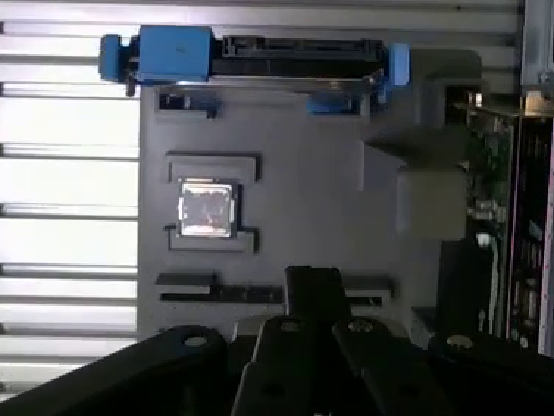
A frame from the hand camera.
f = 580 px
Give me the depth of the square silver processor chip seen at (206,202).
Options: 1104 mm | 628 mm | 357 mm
357 mm

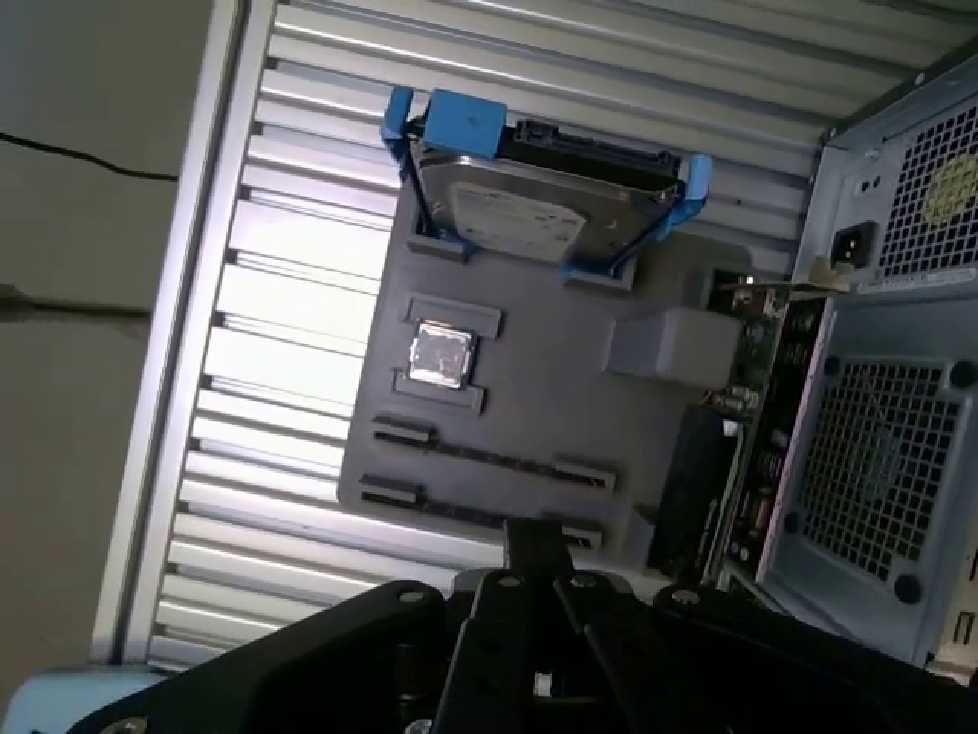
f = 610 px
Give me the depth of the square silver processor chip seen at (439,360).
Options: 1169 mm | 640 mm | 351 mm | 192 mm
351 mm

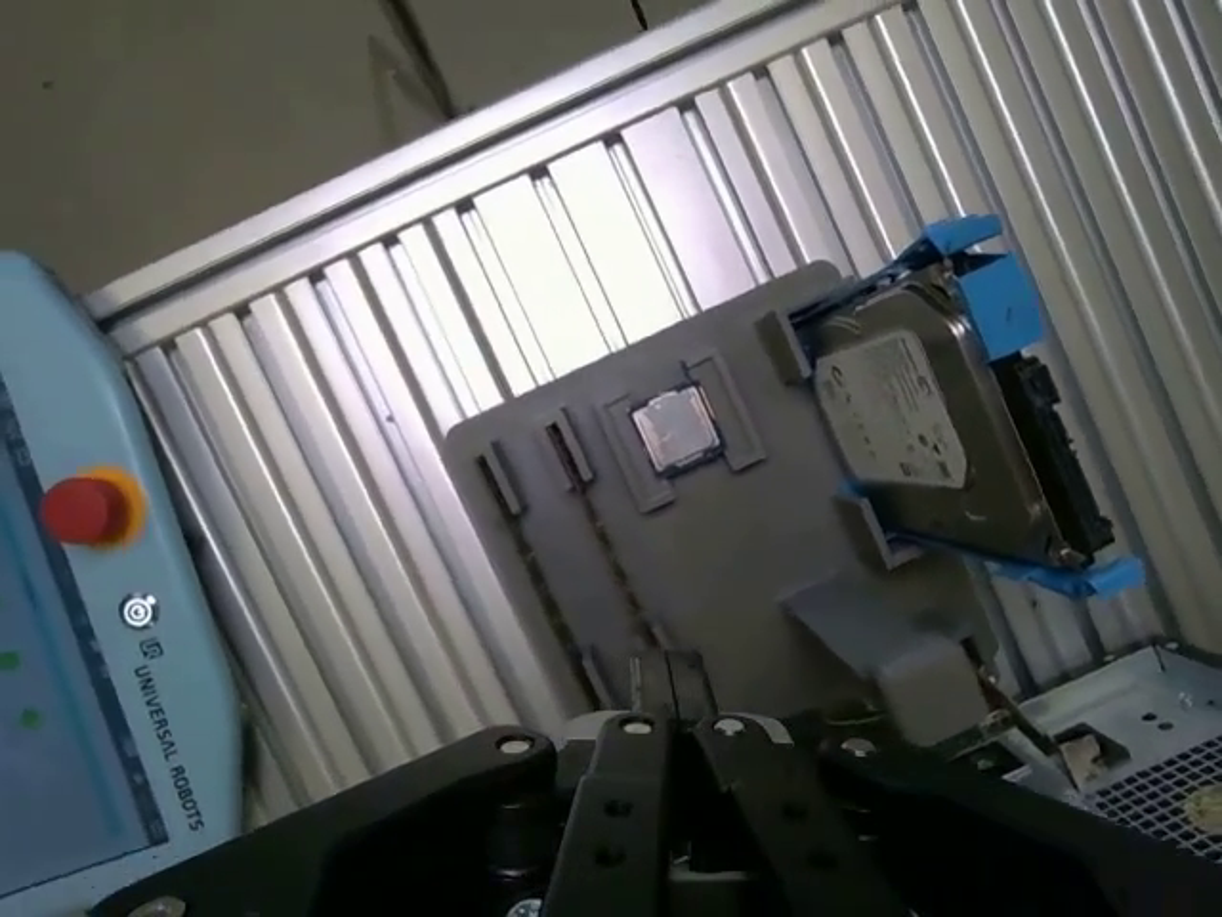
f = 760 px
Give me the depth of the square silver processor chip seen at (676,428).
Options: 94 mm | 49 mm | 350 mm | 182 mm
350 mm

